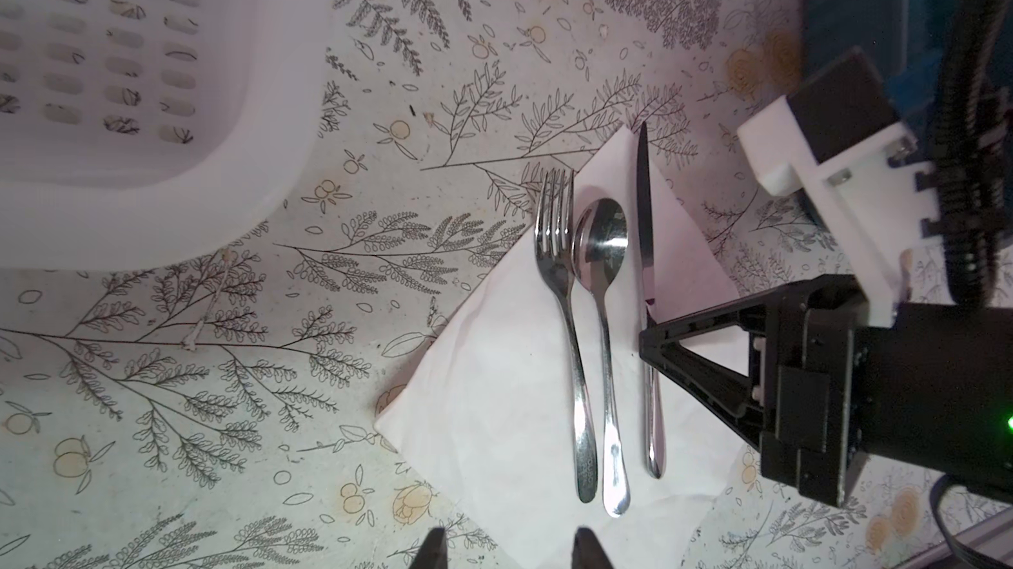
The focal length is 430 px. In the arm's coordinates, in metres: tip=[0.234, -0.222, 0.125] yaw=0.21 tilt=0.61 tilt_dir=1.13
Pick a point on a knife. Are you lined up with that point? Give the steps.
Knife: at (653, 415)
Spot straight below the gripper: (415, 430)
Gap right in the image ≈ 0.139 m
Gap up in the image ≈ -0.008 m, ignoring height (the point only appears above the landing spot because of the viewpoint)
Image right, in the arm's axes = (cos(yaw), sin(yaw)) = (cos(0.21), sin(0.21)) = (0.978, 0.208)
Image up, in the arm's axes = (-sin(yaw), cos(yaw)) = (-0.208, 0.978)
Move = gap right × image right + gap up × image up = 0.139 × (0.978, 0.208) + (-0.008) × (-0.208, 0.978) = (0.138, 0.021) m
Target = tip + move = (0.234, -0.222) + (0.138, 0.021) = (0.372, -0.201) m
Length of the move = √(0.138² + 0.021²) = 0.140 m
Lined up (within 0.02 m)? 0.140 ≥ 0.02, so no
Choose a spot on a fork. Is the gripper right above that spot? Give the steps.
Fork: at (554, 216)
Spot straight below the gripper: (415, 430)
Gap right in the image ≈ 0.073 m
Gap up in the image ≈ 0.095 m
Image right, in the arm's axes = (cos(yaw), sin(yaw)) = (cos(0.21), sin(0.21)) = (0.978, 0.208)
Image up, in the arm's axes = (-sin(yaw), cos(yaw)) = (-0.208, 0.978)
Move = gap right × image right + gap up × image up = 0.073 × (0.978, 0.208) + 0.095 × (-0.208, 0.978) = (0.052, 0.108) m
Target = tip + move = (0.234, -0.222) + (0.052, 0.108) = (0.286, -0.114) m
Length of the move = √(0.052² + 0.108²) = 0.120 m
Lined up (within 0.02 m)? 0.120 ≥ 0.02, so no
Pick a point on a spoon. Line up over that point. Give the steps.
Spoon: at (601, 240)
Spot straight below the gripper: (415, 430)
Gap right in the image ≈ 0.094 m
Gap up in the image ≈ 0.083 m
Image right, in the arm's axes = (cos(yaw), sin(yaw)) = (cos(0.21), sin(0.21)) = (0.978, 0.208)
Image up, in the arm's axes = (-sin(yaw), cos(yaw)) = (-0.208, 0.978)
Move = gap right × image right + gap up × image up = 0.094 × (0.978, 0.208) + 0.083 × (-0.208, 0.978) = (0.075, 0.101) m
Target = tip + move = (0.234, -0.222) + (0.075, 0.101) = (0.309, -0.121) m
Length of the move = √(0.075² + 0.101²) = 0.126 m
Lined up before moving (within 0.02 m)? 0.126 ≥ 0.02, so no
